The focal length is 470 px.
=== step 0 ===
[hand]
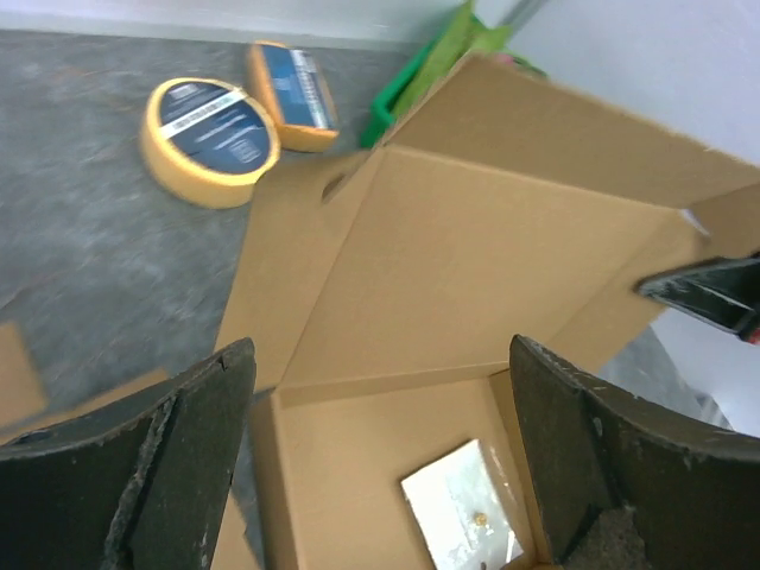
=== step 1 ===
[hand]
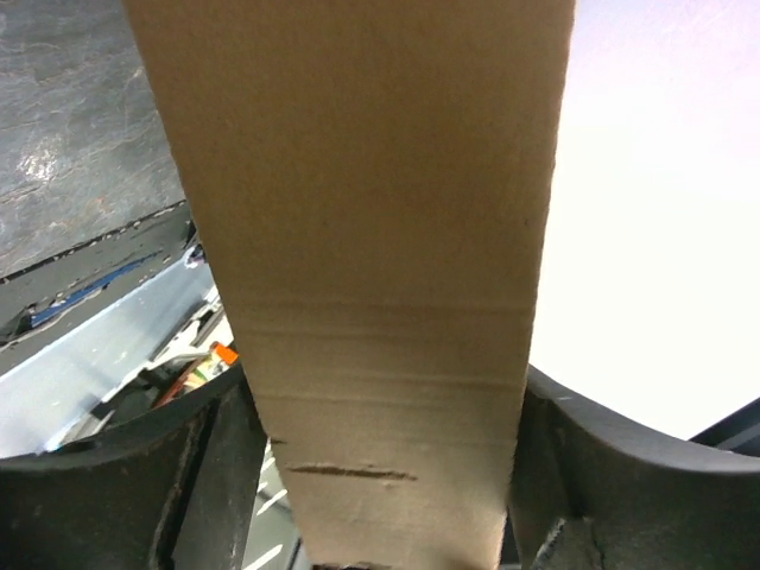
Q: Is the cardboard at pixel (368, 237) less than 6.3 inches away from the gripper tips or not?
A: yep
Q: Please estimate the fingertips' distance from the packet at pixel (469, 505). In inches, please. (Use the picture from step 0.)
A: 13.1
